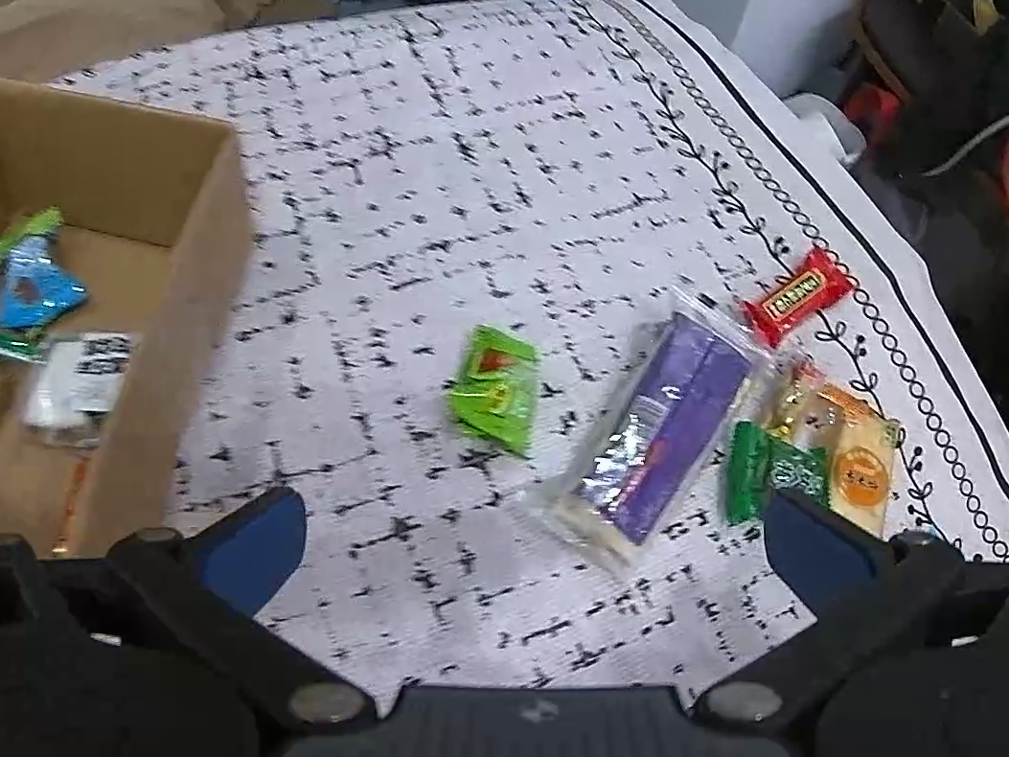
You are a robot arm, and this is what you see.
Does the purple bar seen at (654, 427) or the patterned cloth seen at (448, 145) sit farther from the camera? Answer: patterned cloth
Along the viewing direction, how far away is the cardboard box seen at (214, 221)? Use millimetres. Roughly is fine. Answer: 273
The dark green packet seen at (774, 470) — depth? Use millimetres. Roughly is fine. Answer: 297
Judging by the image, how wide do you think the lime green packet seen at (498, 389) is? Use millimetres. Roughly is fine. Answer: 39
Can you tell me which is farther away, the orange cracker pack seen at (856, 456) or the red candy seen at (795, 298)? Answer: red candy
